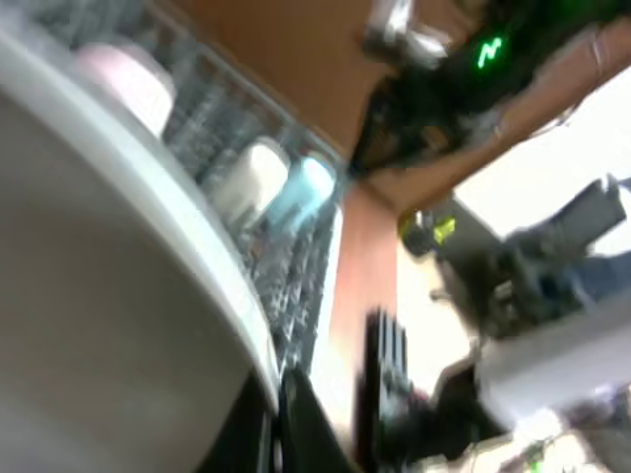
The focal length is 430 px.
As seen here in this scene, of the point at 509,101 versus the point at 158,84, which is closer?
the point at 509,101

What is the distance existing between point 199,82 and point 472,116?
1.283 ft

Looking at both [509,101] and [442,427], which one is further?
[442,427]

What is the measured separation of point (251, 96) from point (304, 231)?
220 millimetres

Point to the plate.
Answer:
(19, 264)

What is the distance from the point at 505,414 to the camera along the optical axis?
0.408 meters

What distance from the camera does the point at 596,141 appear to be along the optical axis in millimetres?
2635

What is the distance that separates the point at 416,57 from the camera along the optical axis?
0.344 m

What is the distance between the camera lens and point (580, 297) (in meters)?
2.384

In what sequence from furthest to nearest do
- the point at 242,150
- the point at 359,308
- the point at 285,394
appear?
1. the point at 359,308
2. the point at 242,150
3. the point at 285,394

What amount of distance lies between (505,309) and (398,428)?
2.375 meters

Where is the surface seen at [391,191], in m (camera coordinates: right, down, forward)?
(0.158, -0.096, 0.924)

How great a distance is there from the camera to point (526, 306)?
98.39 inches

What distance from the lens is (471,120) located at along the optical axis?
33.1 centimetres

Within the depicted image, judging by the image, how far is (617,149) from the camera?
2618 mm

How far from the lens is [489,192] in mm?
2922

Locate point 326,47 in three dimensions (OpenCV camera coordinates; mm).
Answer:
(18, -316, 718)

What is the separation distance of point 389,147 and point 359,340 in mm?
348
